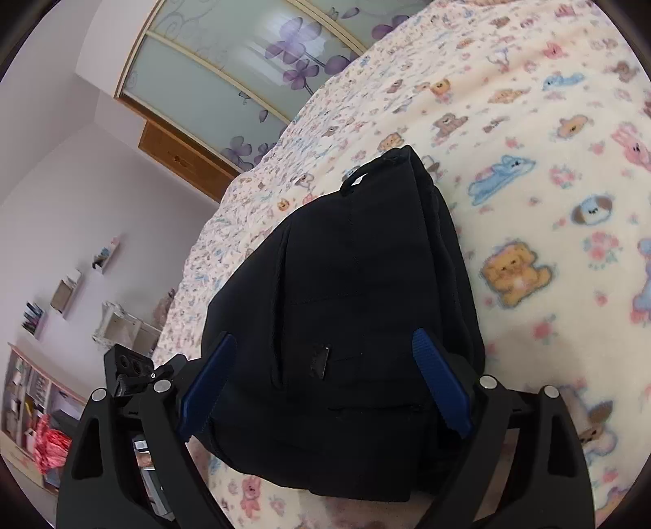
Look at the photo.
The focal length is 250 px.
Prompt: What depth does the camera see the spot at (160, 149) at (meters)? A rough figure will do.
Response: 2.56 m

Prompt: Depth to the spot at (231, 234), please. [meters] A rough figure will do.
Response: 0.72 m

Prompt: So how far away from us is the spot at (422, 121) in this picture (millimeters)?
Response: 214 mm

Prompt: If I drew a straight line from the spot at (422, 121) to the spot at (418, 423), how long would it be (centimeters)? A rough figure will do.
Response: 26 cm

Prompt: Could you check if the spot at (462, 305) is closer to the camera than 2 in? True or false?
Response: False

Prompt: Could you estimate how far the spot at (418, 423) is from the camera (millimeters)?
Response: 83 mm

